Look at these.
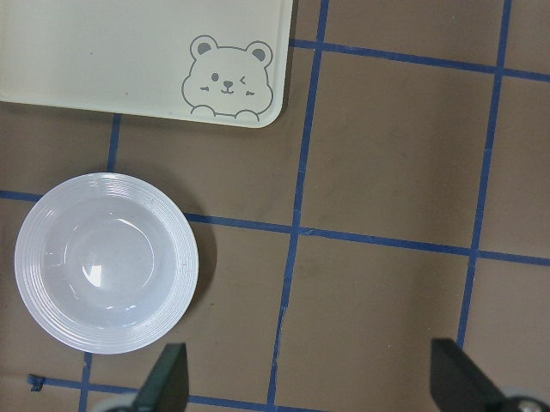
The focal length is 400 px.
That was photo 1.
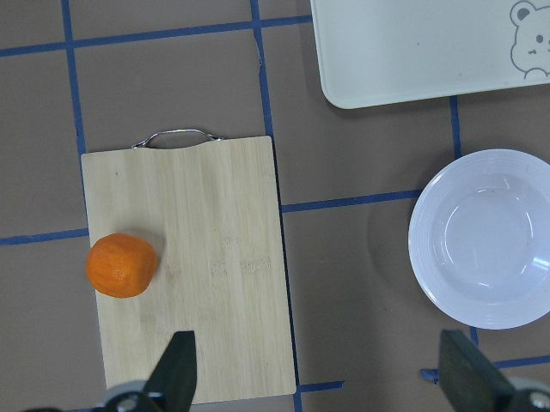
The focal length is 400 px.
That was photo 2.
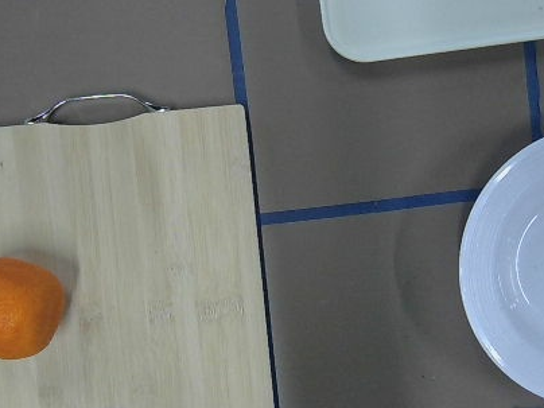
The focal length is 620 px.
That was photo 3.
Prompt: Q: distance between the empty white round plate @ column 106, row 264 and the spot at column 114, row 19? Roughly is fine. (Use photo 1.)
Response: 308 mm.

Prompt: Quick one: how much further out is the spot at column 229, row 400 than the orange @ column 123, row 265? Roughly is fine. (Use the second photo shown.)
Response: 74 mm.

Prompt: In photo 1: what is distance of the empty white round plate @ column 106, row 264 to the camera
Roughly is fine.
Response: 508 mm.

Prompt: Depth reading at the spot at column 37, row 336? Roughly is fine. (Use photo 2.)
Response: 521 mm.

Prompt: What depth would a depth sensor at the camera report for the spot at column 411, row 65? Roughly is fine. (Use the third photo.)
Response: 517 mm.

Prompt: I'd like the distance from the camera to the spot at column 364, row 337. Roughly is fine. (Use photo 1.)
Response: 522 mm.

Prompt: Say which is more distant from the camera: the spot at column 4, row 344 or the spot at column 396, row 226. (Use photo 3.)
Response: The spot at column 396, row 226.

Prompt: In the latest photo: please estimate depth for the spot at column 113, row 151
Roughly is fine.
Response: 502 mm.

